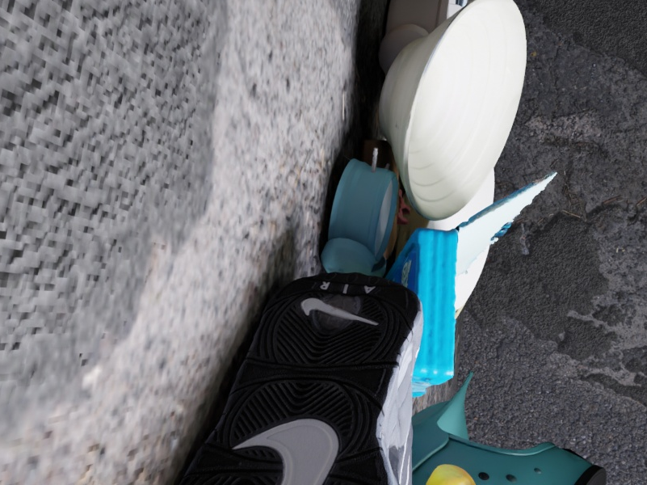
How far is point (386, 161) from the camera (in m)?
0.609
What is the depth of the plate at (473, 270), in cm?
76.9
